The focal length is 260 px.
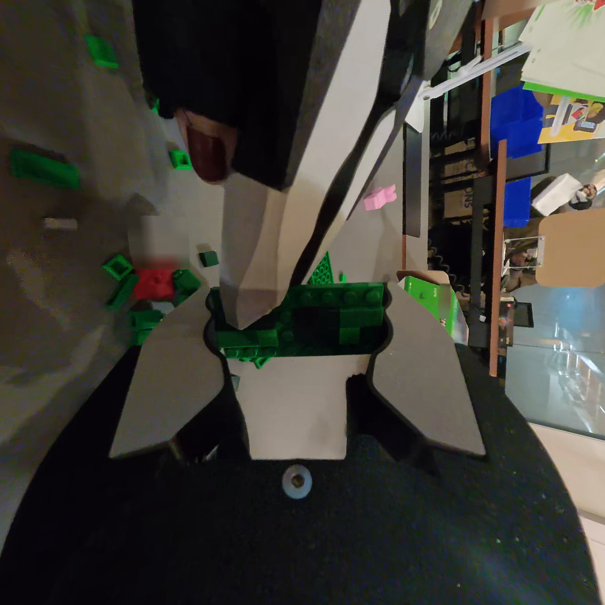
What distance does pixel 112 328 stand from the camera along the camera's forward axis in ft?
0.35

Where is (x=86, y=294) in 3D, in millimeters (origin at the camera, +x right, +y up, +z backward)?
(-84, 3, -101)

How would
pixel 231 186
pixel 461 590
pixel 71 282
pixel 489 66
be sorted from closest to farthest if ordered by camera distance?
1. pixel 461 590
2. pixel 231 186
3. pixel 71 282
4. pixel 489 66

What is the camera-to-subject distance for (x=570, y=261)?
1.20 metres

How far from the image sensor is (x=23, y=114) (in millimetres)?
85

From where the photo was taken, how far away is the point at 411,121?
1.348 ft

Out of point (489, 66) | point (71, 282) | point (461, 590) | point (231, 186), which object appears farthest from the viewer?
point (489, 66)

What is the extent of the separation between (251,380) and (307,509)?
130 mm

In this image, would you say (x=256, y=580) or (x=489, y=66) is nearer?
(x=256, y=580)

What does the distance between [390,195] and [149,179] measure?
259 millimetres

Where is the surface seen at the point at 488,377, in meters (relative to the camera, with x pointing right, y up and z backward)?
(0.054, -0.022, -0.076)

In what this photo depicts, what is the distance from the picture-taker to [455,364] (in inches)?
3.14

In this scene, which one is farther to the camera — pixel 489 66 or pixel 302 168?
pixel 489 66

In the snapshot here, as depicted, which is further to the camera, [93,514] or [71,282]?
[71,282]

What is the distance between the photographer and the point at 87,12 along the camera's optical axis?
97 millimetres

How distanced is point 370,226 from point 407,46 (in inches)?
9.56

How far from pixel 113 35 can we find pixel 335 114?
11.7cm

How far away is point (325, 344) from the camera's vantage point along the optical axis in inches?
4.08

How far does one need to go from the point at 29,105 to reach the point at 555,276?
1.75m

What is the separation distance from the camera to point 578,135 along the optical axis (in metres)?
0.29

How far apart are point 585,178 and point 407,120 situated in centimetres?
371.1

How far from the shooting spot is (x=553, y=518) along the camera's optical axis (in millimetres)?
48

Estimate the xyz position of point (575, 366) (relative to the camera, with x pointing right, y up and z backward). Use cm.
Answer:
(299.4, -69.7, -285.6)
